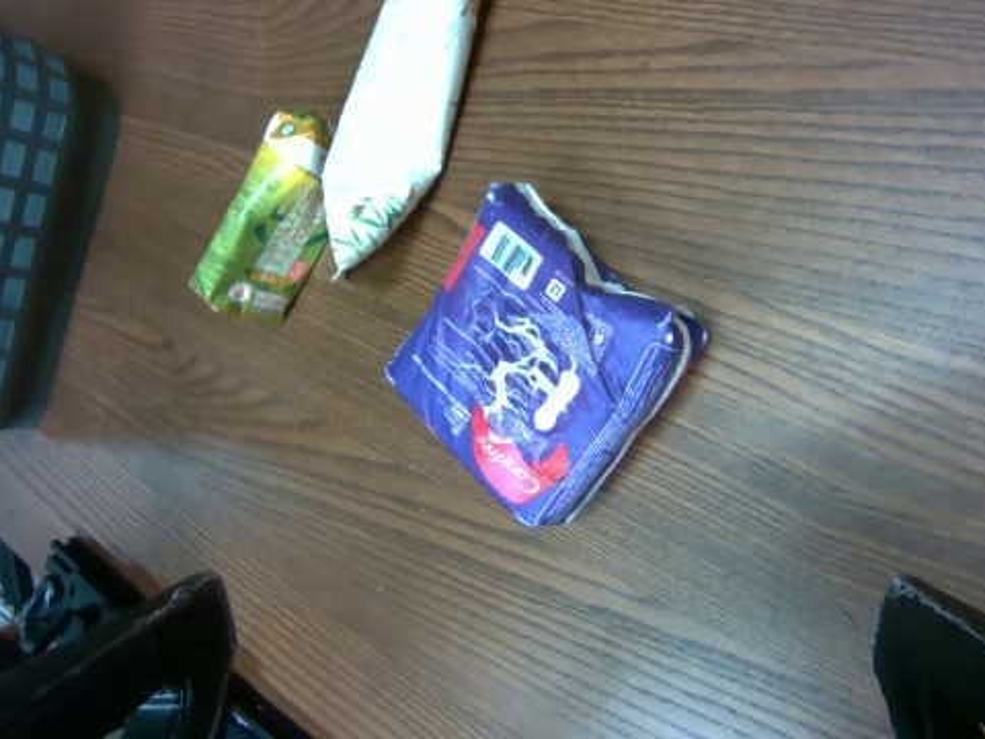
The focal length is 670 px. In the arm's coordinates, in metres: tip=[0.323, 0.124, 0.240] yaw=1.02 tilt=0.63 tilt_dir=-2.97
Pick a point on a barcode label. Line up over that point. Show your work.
Barcode label: pixel (503, 249)
Spot straight below the gripper: (776, 455)
Offset right in the picture ~ -0.118 m
Offset up in the picture ~ 0.097 m
Picture right, in the arm's axes = (cos(yaw), sin(yaw)) = (cos(1.02), sin(1.02)) = (0.523, 0.852)
Picture up, in the arm's axes = (-sin(yaw), cos(yaw)) = (-0.852, 0.523)
Move = offset right * picture right + offset up * picture up = -0.118 * (0.523, 0.852) + 0.097 * (-0.852, 0.523) = (-0.144, -0.050) m
Goal = tip + move = (0.323, 0.124) + (-0.144, -0.050) = (0.179, 0.074) m
Distance to move = sqrt((-0.144)**2 + (-0.050)**2) = 0.152 m
Lined up to begin with (within 0.02 m)? 0.152 >= 0.02, so no
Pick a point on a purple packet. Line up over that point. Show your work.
Purple packet: pixel (544, 358)
Spot straight below the gripper: (776, 455)
Offset right in the picture ~ -0.095 m
Offset up in the picture ~ 0.045 m
Picture right, in the arm's axes = (cos(yaw), sin(yaw)) = (cos(1.02), sin(1.02)) = (0.523, 0.852)
Picture up, in the arm's axes = (-sin(yaw), cos(yaw)) = (-0.852, 0.523)
Move = offset right * picture right + offset up * picture up = -0.095 * (0.523, 0.852) + 0.045 * (-0.852, 0.523) = (-0.088, -0.057) m
Goal = tip + move = (0.323, 0.124) + (-0.088, -0.057) = (0.235, 0.067) m
Distance to move = sqrt((-0.088)**2 + (-0.057)**2) = 0.105 m
Lined up to begin with (within 0.02 m)? 0.105 >= 0.02, so no
